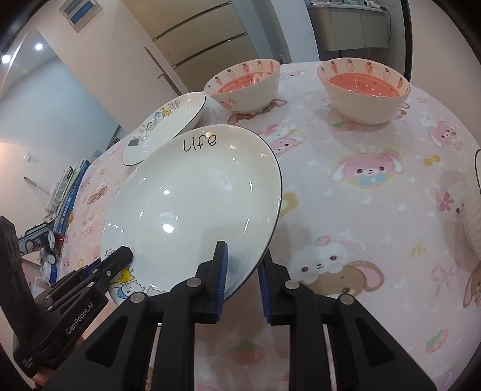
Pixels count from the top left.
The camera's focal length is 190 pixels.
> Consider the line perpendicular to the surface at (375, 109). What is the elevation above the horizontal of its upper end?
20 degrees
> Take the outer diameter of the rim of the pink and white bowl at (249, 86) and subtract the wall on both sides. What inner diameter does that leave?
0.115 meters
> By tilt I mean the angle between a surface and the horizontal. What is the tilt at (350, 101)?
71 degrees
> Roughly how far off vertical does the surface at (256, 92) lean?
17 degrees
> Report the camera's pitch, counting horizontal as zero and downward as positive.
52 degrees
